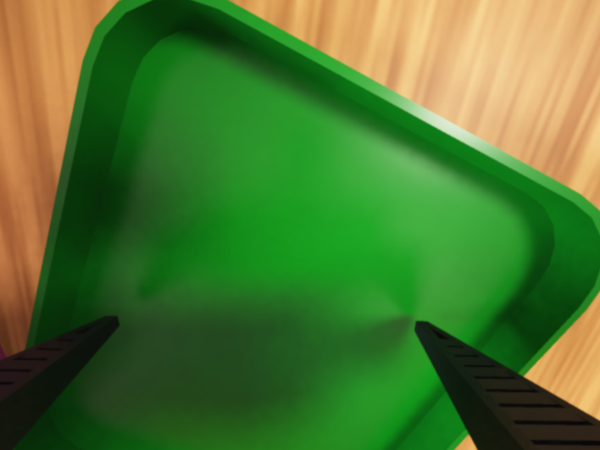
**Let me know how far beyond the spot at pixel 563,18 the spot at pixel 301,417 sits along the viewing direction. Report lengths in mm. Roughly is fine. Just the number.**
39

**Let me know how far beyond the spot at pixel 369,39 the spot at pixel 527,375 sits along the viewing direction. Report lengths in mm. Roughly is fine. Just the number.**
30

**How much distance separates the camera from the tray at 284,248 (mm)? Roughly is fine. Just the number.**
86

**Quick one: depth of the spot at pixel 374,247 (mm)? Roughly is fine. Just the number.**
85

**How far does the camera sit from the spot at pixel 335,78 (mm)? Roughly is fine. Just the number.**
62

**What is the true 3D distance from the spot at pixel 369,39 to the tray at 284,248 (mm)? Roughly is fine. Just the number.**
67

